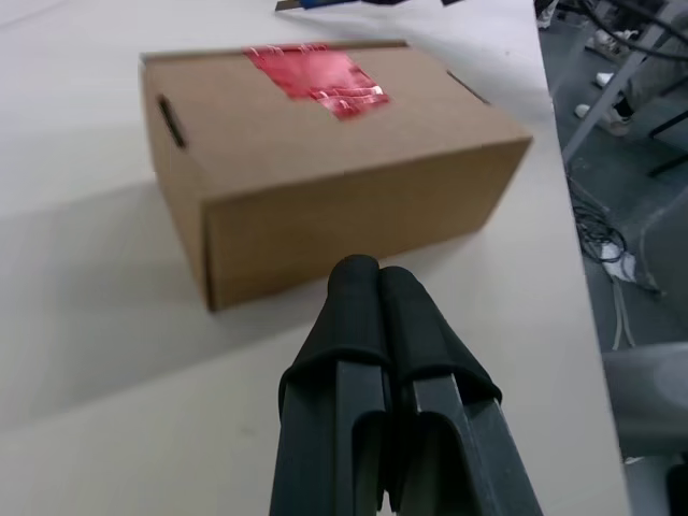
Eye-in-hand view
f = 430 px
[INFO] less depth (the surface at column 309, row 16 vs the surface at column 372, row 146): the surface at column 372, row 146
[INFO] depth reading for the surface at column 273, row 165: 14.0 centimeters
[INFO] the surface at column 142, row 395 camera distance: 13.8 centimeters
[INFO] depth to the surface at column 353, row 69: 19.9 centimeters
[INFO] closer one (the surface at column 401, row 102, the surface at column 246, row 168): the surface at column 246, row 168
